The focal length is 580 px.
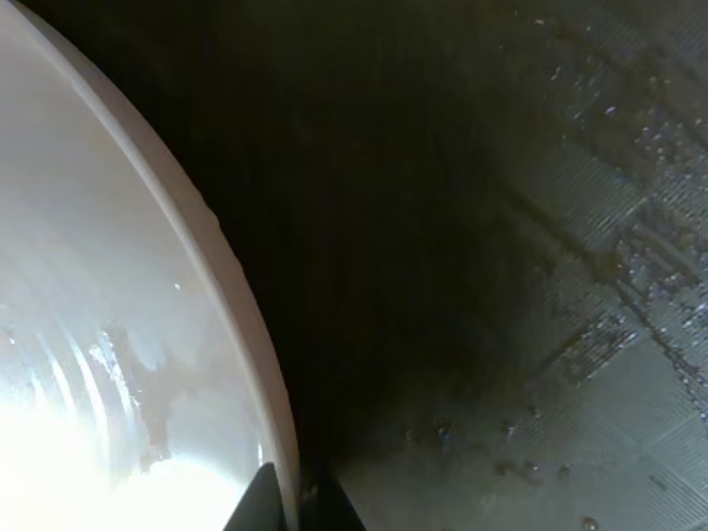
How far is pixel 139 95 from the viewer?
9.1 centimetres

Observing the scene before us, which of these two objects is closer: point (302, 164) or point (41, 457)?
point (302, 164)

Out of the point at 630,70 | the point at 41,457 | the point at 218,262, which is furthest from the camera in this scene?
the point at 41,457

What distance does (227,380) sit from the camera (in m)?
0.099

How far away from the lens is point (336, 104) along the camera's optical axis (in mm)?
83

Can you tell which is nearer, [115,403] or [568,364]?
[568,364]

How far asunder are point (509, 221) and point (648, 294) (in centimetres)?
2.0

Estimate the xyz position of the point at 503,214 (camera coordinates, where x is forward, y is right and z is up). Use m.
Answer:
(0.081, 0.020, 0.007)

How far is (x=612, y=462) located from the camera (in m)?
0.087

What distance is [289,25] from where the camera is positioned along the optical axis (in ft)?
0.268

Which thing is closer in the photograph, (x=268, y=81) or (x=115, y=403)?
(x=268, y=81)

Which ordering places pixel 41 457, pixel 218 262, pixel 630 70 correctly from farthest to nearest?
pixel 41 457
pixel 218 262
pixel 630 70

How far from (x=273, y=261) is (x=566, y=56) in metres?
0.050

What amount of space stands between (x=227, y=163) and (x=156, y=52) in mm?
20

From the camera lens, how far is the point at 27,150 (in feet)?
0.320

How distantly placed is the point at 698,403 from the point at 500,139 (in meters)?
0.044

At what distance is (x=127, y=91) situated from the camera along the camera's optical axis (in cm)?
9.2

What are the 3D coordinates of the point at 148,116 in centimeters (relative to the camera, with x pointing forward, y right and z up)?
(9.2, -3.4, 2.4)

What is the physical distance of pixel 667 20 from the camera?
0.230ft

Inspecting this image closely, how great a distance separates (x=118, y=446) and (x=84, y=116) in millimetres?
64

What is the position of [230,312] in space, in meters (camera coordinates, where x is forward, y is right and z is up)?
(0.095, -0.021, -0.008)

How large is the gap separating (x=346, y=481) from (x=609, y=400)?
4.5 centimetres

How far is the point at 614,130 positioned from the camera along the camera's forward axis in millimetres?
75
